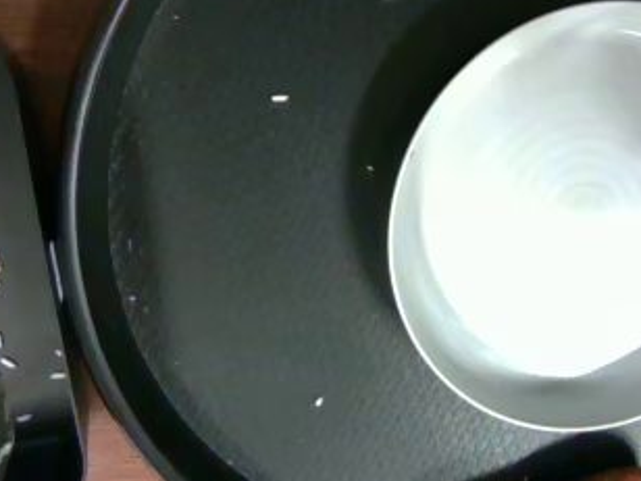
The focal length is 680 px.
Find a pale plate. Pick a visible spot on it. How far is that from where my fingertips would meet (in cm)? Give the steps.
Where the fingertips would meet: pixel (335, 397), depth ≈ 9.5 cm
Pale plate: pixel (592, 221), depth ≈ 30.1 cm
Forward = object depth − fingertip depth = 30.1 − 9.5 = 20.6 cm
Right of the fingertips ≈ 11.2 cm
Down from the fingertips ≈ -0.6 cm
Total distance = √(forward² + right² + down²) = √(20.6² + 11.2² + (-0.6)²) = 23.5 cm
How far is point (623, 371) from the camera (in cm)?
31.8
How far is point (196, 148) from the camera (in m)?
0.266
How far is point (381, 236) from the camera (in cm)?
28.5
